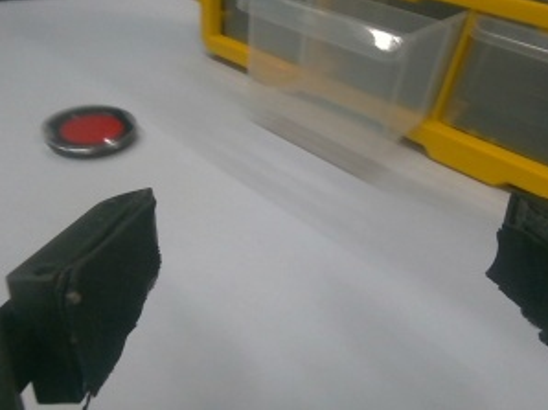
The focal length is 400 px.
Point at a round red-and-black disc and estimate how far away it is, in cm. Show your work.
Position in the image: (87, 131)
Edges: (45, 131), (135, 131)
Apparent size = 135 - 45 = 90 px
Actual size ≈ 6.0 cm
Distance from the camera = focal length · actual size / apparent size = 400 · 6.0 / 90 = 26.7 cm
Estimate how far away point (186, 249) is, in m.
0.212
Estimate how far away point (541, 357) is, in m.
0.182
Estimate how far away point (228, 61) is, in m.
0.428
